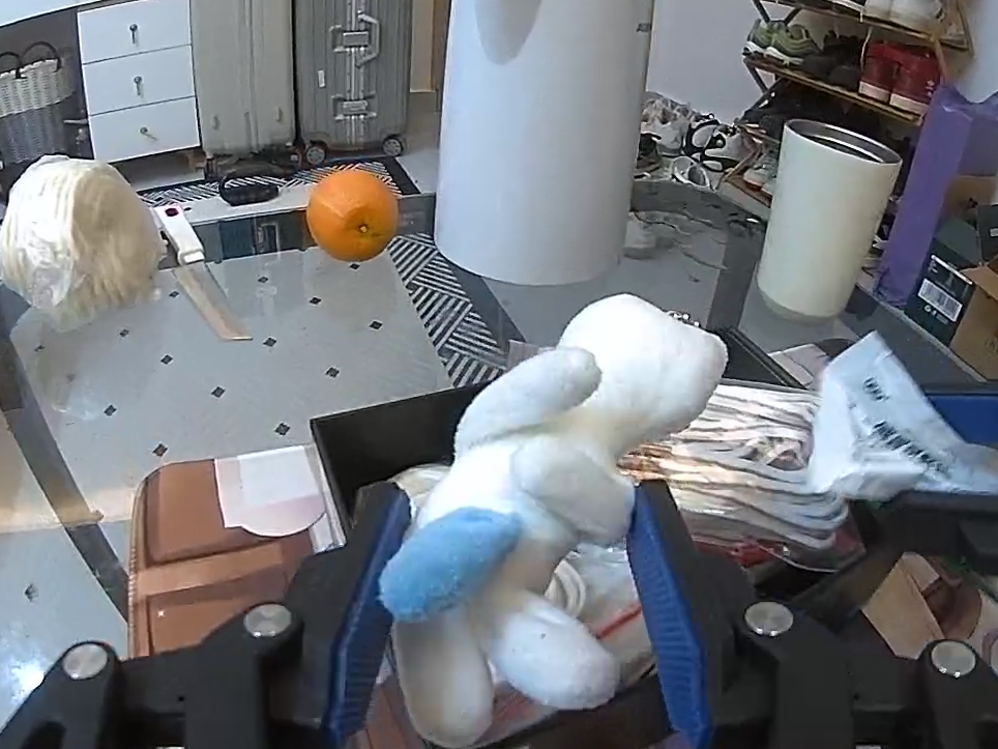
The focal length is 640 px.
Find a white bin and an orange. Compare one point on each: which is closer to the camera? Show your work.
White bin: at (551, 30), depth ≈ 34.3 cm
Orange: at (349, 212), depth ≈ 39.9 cm
Compare the depths: 34.3 < 39.9
Answer: white bin
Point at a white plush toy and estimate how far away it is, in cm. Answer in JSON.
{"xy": [533, 484], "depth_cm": 10.6}
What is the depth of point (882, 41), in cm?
131.3
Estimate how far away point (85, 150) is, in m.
1.542
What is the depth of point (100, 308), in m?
0.336
